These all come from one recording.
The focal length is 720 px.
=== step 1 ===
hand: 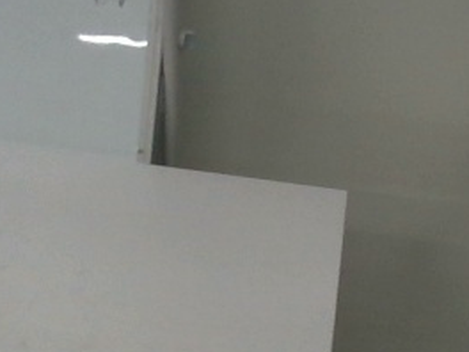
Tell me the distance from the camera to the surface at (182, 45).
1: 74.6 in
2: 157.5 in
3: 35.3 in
3
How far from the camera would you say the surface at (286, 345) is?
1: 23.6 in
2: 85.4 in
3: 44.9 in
1
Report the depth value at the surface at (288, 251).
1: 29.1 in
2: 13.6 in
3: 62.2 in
1
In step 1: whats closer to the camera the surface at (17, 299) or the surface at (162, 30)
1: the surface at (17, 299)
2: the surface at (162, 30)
1
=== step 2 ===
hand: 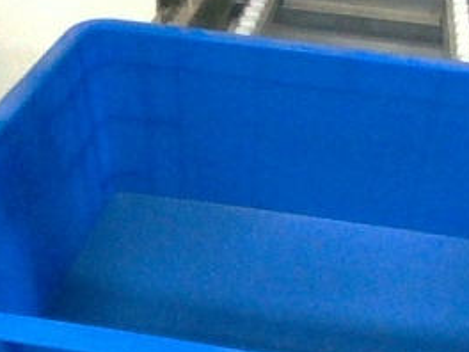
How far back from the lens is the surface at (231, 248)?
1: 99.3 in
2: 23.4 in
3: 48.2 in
2
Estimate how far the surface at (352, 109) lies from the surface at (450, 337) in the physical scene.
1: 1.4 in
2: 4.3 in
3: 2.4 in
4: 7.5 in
4
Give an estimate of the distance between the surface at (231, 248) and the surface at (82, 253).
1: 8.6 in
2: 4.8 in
2
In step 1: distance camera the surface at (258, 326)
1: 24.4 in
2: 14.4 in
1
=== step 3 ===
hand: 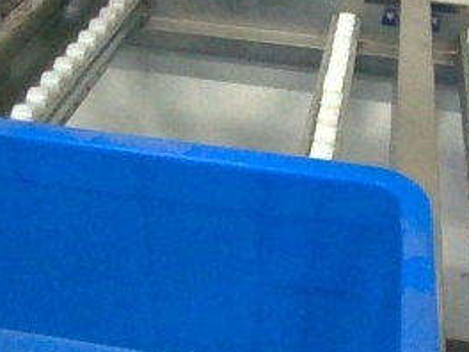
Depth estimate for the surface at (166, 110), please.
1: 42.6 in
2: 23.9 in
1
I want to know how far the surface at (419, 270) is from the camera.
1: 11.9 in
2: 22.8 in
1
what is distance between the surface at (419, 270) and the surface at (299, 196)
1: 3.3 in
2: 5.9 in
1
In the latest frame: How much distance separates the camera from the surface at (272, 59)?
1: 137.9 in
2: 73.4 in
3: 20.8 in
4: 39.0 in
4
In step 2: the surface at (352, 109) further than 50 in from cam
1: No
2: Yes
1
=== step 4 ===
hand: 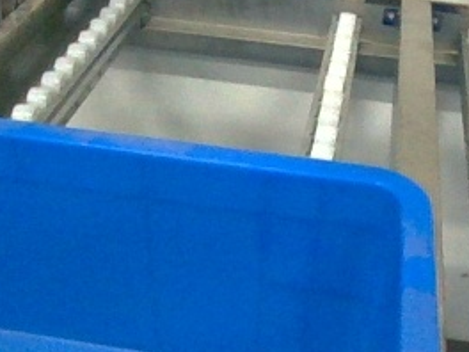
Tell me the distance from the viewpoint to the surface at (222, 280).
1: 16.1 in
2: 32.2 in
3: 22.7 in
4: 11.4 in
1
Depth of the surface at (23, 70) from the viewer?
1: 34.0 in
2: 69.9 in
1
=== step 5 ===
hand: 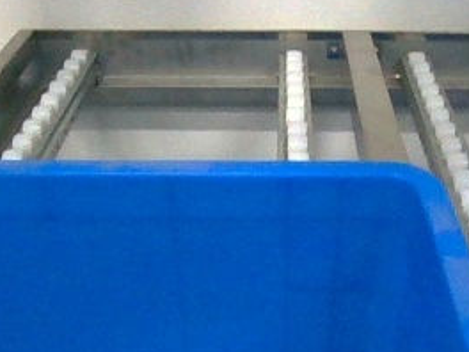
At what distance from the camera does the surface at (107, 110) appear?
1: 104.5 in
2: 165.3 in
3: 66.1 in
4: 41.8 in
4
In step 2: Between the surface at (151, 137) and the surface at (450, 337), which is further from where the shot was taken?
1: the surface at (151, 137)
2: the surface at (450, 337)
1
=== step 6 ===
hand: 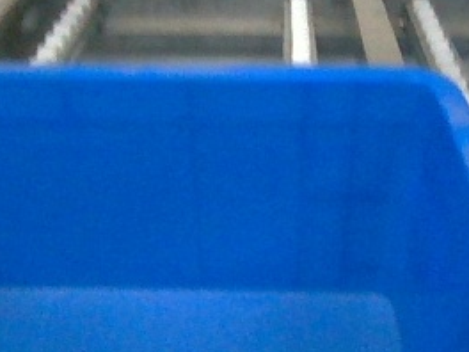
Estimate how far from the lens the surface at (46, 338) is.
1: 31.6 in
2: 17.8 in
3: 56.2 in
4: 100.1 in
2
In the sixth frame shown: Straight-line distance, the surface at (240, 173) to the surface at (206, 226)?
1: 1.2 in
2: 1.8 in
2
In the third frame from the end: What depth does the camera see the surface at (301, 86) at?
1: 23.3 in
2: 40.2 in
2
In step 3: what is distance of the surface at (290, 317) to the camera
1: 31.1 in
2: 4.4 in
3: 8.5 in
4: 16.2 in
4
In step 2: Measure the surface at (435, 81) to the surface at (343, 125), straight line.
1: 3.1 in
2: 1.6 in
1
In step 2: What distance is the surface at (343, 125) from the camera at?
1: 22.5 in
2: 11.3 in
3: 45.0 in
1
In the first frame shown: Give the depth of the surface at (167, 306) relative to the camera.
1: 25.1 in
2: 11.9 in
1
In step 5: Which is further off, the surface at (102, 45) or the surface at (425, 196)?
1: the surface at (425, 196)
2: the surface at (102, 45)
2
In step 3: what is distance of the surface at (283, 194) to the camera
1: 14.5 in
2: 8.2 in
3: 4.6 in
1
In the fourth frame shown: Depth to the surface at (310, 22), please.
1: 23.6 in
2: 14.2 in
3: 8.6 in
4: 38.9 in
4
